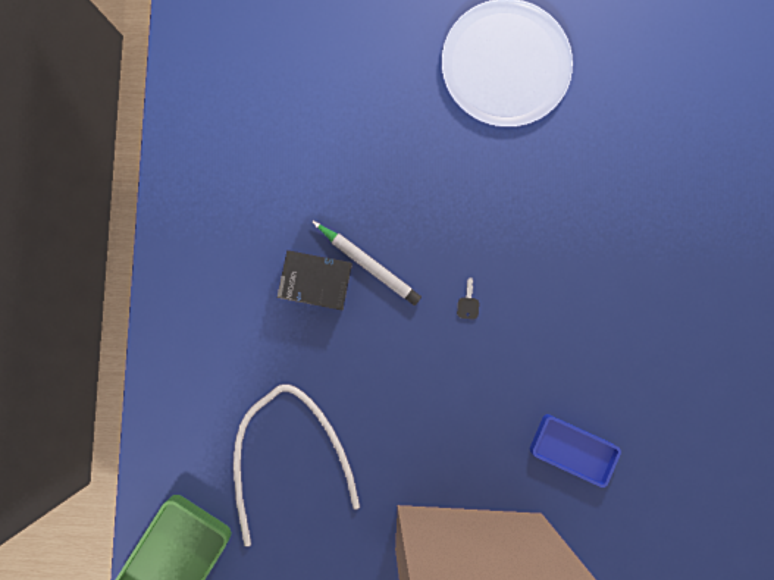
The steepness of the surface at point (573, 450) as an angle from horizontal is 0 degrees.
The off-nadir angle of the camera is 2 degrees.
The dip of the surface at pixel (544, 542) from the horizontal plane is 90 degrees.
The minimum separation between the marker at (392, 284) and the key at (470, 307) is 4.1 centimetres.
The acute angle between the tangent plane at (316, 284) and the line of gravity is 90 degrees.
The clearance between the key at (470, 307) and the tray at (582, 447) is 12.9 centimetres.
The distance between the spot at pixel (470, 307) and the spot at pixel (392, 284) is 9.0 centimetres.
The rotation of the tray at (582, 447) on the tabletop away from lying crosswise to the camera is 25 degrees.
